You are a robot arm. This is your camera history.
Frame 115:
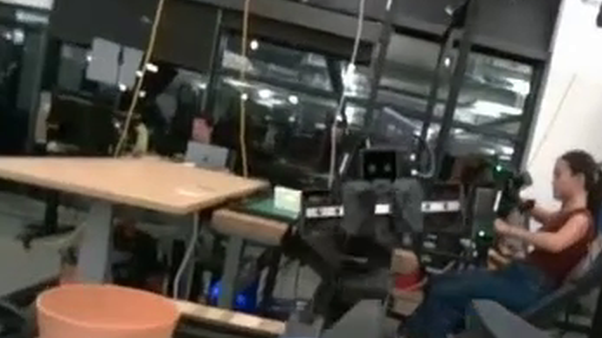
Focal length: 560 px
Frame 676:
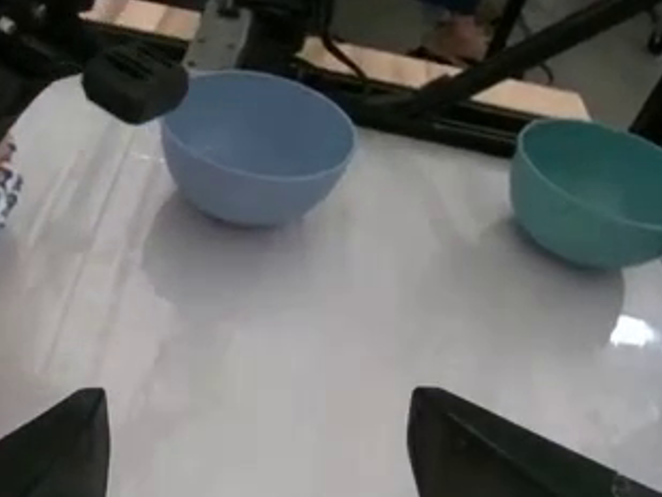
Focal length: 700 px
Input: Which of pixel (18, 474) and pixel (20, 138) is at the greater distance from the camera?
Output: pixel (20, 138)
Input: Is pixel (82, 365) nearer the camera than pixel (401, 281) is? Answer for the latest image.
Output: Yes.
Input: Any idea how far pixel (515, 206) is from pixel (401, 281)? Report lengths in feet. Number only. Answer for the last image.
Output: 0.4
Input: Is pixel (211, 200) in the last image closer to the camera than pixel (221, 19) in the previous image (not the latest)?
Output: Yes.
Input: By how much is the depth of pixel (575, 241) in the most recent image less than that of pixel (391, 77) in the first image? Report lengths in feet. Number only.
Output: 13.6
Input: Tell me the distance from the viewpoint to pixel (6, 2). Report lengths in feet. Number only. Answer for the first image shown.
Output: 15.9
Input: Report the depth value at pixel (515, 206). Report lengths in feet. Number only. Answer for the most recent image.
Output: 2.0
